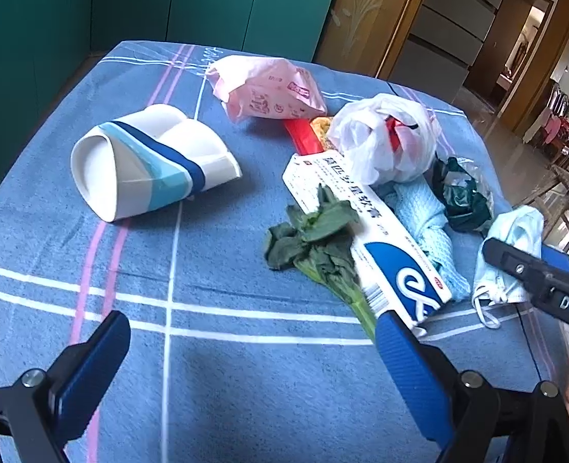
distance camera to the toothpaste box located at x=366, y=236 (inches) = 7
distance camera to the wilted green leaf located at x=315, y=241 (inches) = 7
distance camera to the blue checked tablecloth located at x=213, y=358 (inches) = 5
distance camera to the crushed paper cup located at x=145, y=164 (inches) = 6
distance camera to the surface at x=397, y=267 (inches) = 7
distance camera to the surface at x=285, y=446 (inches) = 5
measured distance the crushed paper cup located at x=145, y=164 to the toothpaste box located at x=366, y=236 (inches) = 5
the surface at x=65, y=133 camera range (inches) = 8
